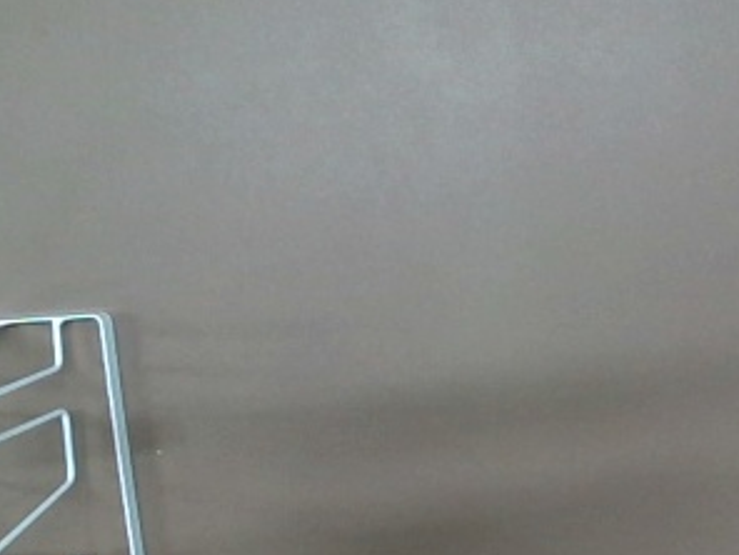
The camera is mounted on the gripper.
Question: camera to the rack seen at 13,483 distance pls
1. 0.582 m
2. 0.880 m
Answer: 1

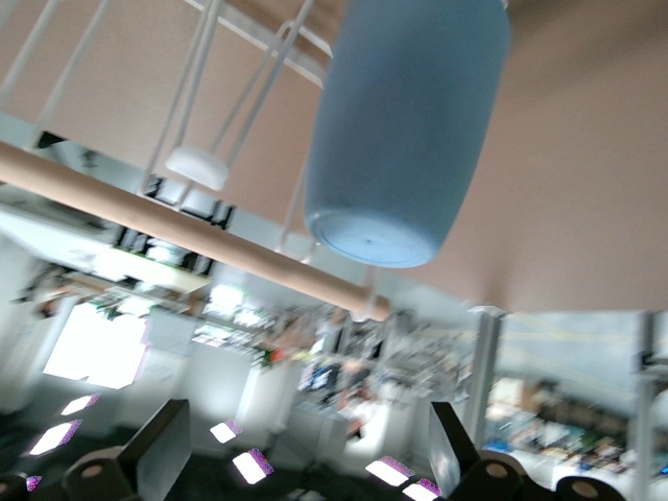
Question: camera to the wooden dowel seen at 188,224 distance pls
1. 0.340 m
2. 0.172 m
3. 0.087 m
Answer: 2

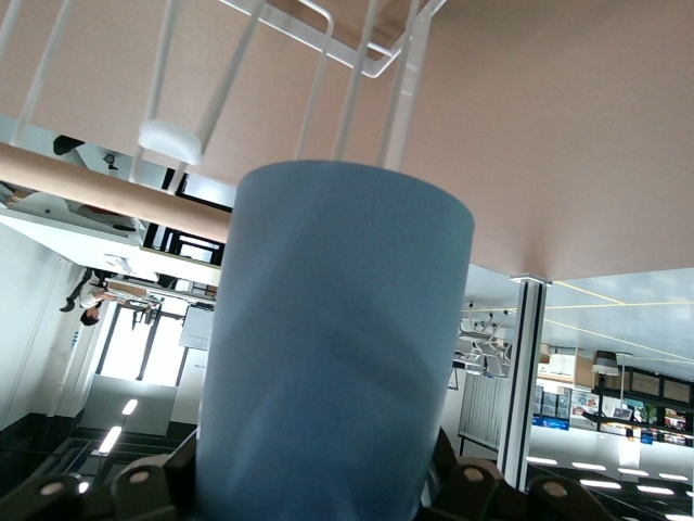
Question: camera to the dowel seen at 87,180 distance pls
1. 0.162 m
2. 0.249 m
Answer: 1

